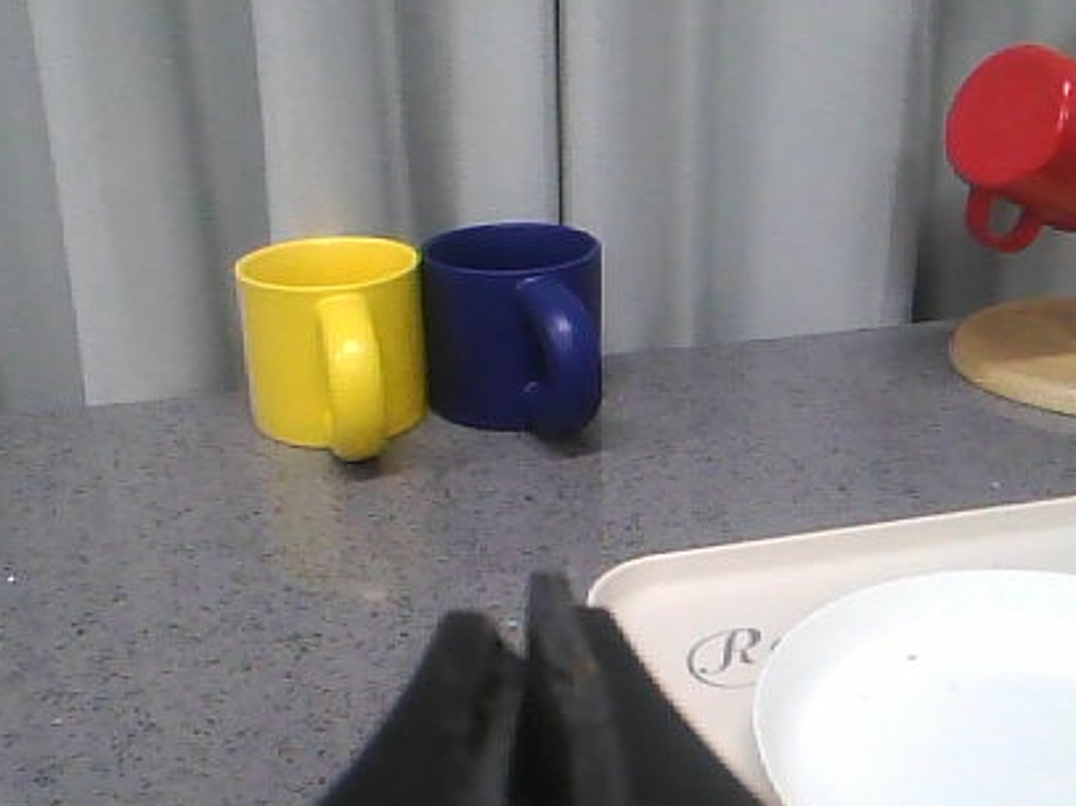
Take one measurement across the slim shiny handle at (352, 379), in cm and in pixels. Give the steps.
True span ≈ 7.5 cm
Opposite edges: (344, 294), (361, 461)
Span in the image = √((361 - 344)² + (461 - 294)²) = 168 px
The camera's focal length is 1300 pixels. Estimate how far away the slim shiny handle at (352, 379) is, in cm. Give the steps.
Distance from the camera = focal length · true span / span in the image = 1300 · 7.5 / 168 = 58.0 cm
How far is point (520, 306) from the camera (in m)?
0.593
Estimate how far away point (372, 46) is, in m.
0.654
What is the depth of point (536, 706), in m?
0.108
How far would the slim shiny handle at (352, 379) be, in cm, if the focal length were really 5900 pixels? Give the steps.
Distance from the camera = focal length · true span / span in the image = 5900 · 7.5 / 168 = 263.4 cm
